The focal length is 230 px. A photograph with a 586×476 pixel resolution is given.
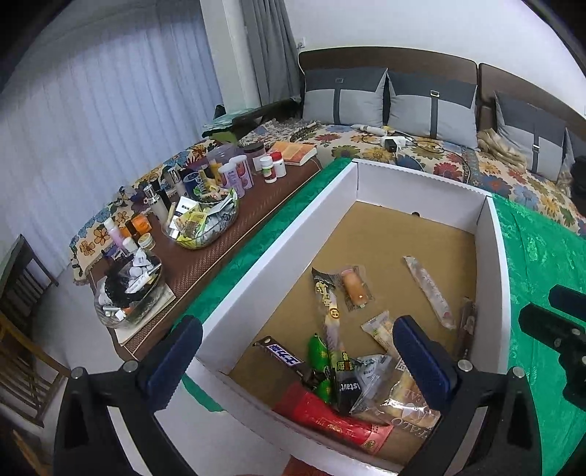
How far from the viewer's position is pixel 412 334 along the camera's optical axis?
8.1cm

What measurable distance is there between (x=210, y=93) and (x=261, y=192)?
8.763 feet

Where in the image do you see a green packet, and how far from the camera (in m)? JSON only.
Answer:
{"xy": [316, 351], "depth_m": 0.260}

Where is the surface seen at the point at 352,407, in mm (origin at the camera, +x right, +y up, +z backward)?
(60, -164, -191)

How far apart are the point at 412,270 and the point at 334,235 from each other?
16.3 cm

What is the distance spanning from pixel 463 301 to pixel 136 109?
3.013 m

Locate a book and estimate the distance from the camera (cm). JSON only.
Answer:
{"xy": [293, 152], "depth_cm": 90.9}

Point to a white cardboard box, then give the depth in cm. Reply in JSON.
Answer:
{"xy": [296, 253], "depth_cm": 33.9}

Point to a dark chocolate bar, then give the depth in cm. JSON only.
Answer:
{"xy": [284, 357], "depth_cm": 24.9}

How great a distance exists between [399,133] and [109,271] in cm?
140.7

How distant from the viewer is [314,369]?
0.241 meters

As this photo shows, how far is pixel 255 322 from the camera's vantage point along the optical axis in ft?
0.975

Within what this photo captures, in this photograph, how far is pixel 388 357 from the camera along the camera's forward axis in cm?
21.6

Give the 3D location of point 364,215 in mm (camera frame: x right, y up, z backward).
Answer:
(147, 76, -459)

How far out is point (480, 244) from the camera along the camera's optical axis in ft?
1.035

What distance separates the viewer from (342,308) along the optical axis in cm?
31.9

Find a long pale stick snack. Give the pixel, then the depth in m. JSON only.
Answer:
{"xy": [430, 293], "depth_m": 0.303}

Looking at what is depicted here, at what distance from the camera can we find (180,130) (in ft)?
7.425

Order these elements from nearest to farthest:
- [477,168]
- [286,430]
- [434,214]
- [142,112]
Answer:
[286,430]
[434,214]
[477,168]
[142,112]

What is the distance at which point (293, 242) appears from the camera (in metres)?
0.322

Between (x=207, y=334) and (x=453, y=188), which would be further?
(x=453, y=188)

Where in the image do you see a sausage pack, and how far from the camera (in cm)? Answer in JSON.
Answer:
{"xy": [353, 289], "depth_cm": 32.8}

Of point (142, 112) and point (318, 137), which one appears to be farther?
point (142, 112)
